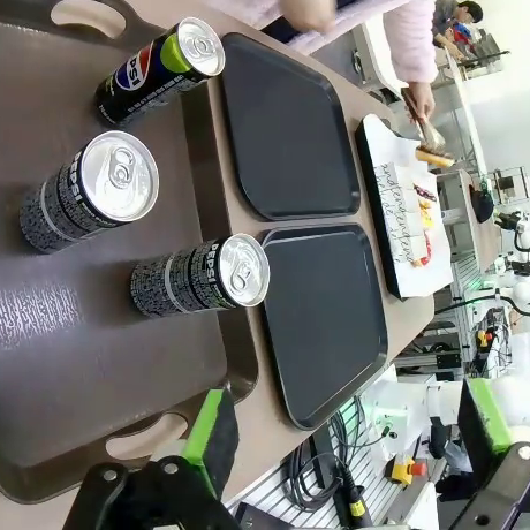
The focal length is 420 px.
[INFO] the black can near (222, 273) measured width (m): 0.04
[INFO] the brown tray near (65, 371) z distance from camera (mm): 266
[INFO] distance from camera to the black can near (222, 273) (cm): 27
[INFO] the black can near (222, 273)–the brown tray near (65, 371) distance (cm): 15
